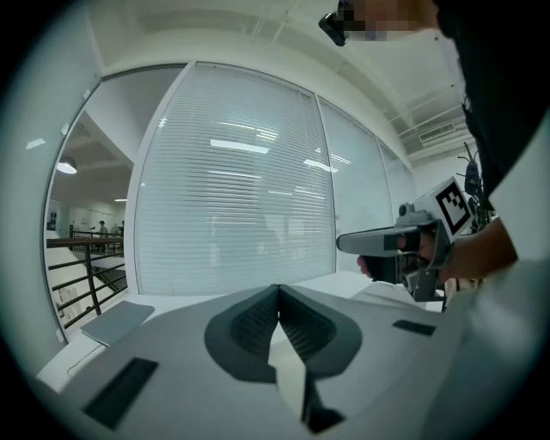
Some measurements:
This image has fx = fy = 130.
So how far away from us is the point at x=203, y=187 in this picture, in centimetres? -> 51.8 cm
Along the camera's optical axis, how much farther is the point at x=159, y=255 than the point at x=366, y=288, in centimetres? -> 7.1 cm
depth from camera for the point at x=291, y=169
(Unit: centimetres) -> 71.1 cm
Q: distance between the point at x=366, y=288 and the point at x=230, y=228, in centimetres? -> 57.2 cm
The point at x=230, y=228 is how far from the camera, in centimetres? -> 55.5 cm
